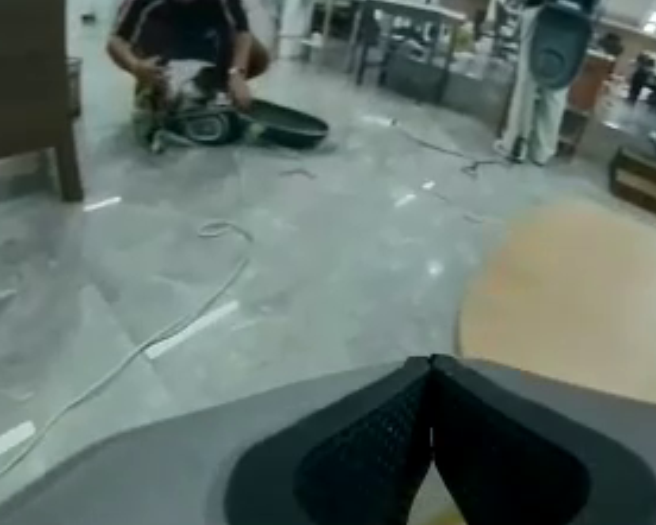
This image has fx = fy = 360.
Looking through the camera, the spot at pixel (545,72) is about 146.5 cm away.
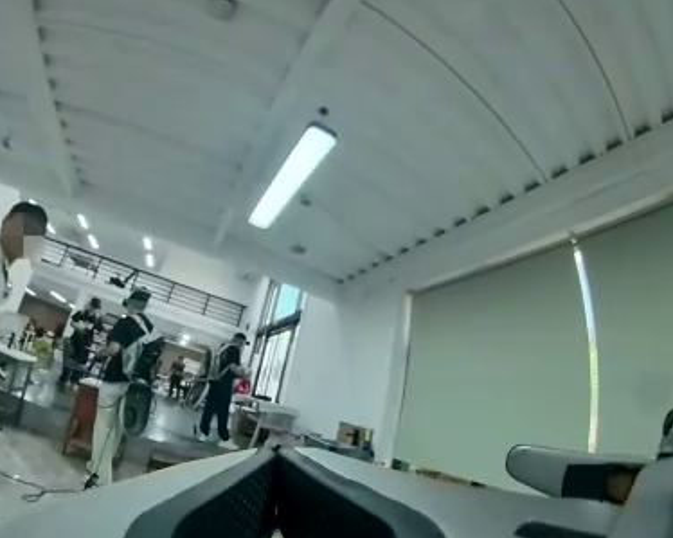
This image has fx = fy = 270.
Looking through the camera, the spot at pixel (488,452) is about 179.4 cm away.
